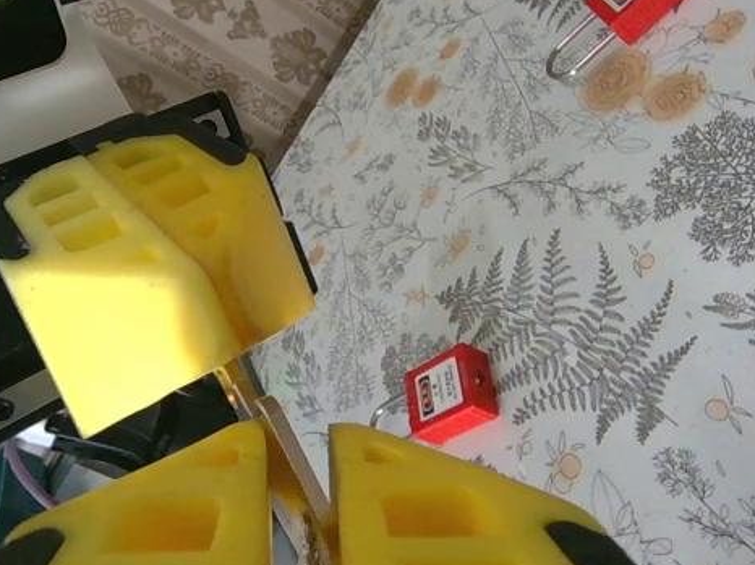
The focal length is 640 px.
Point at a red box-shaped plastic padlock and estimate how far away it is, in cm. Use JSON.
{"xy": [449, 392], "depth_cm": 32.9}
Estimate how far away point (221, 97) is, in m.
0.188
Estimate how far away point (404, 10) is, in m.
0.607
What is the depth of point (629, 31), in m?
0.349
